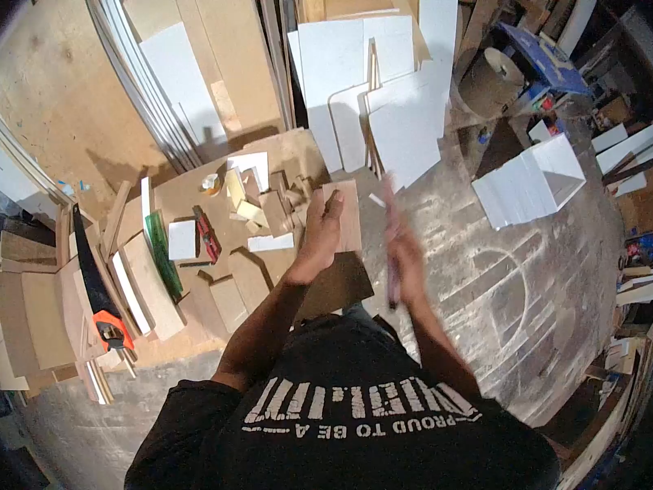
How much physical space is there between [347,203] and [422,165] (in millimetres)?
1283

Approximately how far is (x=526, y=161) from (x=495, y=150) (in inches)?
32.24

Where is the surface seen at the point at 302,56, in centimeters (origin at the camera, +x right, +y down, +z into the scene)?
(-11.1, -83.3, 87.9)

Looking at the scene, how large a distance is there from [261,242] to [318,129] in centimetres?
84.5

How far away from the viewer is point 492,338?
1.448 meters

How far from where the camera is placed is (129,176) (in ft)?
3.328

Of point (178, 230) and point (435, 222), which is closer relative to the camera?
point (178, 230)

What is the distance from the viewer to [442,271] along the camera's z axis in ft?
4.855

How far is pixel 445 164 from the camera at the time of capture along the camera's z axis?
159.3 centimetres

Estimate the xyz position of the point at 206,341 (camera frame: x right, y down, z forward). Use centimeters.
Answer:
(-33.0, 26.8, 59.9)

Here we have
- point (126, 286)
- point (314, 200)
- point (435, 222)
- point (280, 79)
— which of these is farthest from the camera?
point (435, 222)

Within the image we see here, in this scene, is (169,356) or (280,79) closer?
(169,356)

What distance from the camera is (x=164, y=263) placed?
2.032ft

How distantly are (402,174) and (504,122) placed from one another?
1.264m

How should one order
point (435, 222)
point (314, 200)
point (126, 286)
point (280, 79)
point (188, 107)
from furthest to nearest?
point (435, 222) → point (280, 79) → point (188, 107) → point (126, 286) → point (314, 200)

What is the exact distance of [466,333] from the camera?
1.470 m

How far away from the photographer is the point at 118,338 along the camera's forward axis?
54.5 centimetres

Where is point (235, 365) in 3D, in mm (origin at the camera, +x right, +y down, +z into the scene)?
(-144, 190, 346)

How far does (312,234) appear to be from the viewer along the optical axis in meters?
0.397

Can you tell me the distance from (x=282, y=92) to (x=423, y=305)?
4.090 feet

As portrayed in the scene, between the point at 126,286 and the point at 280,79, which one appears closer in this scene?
the point at 126,286

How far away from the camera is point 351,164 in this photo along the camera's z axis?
148.6 cm

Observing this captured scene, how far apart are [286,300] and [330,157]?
121.7 centimetres
